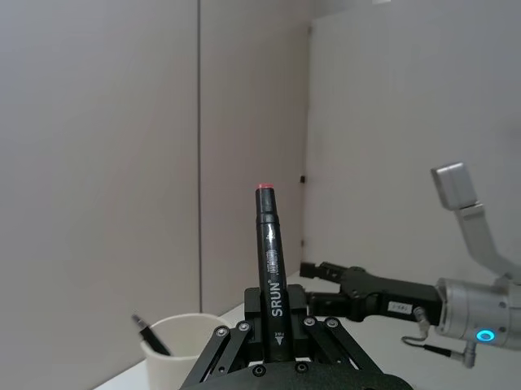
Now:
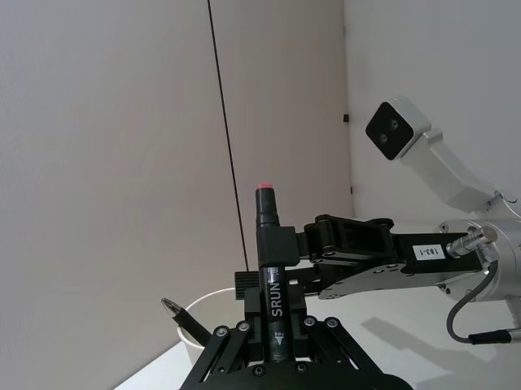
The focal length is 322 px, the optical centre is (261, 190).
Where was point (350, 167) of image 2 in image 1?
[303, 223]
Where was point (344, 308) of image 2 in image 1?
hidden
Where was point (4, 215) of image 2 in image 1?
[2, 230]
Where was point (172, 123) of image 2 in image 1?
[155, 168]
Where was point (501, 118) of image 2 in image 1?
[424, 195]
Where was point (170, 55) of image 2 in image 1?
[162, 112]
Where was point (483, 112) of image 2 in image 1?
[411, 189]
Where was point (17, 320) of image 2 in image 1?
out of view
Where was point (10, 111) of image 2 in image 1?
[27, 144]
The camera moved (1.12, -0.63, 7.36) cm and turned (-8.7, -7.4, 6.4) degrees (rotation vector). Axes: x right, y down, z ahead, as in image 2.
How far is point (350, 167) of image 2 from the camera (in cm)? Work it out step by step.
Match in image 1: (303, 223)
Lens distortion: small
With the camera's turn undone = (303, 223) rotated by (8.7, 7.4, -6.4) degrees = (347, 167)
Disparity in x = 347 - 350 = -3 px, too small to triangulate
Estimated depth: about 79.5 cm
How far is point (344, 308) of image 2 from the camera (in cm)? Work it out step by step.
Match in image 1: hidden, so can't triangulate
Estimated depth: about 45.5 cm
